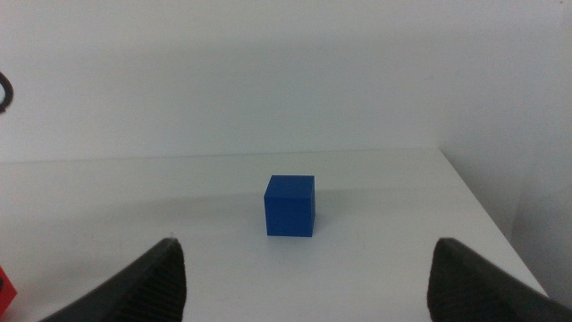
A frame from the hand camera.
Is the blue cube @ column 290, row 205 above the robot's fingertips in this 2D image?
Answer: yes
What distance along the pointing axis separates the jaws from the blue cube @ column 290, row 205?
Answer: 11.1 in
